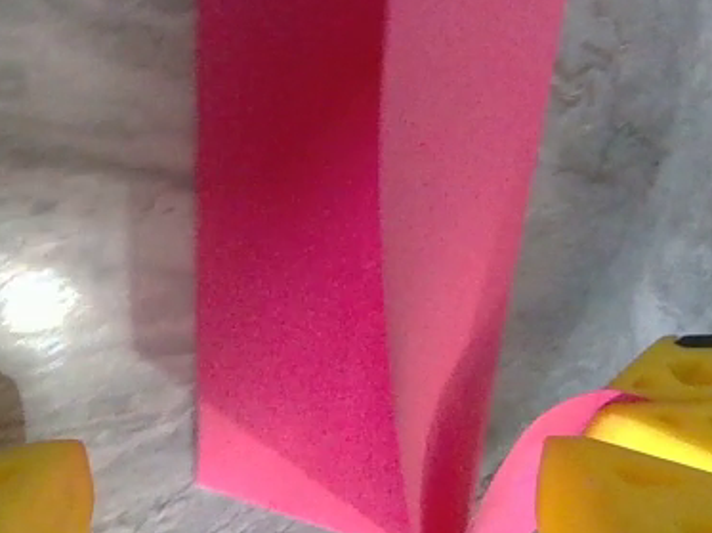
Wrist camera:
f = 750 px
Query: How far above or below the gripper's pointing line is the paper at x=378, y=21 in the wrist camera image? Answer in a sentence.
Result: Jog 5.3 cm up.
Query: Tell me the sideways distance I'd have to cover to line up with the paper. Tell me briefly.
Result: 0.7 cm right.
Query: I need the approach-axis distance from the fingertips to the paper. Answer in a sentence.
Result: It's 1.5 cm.
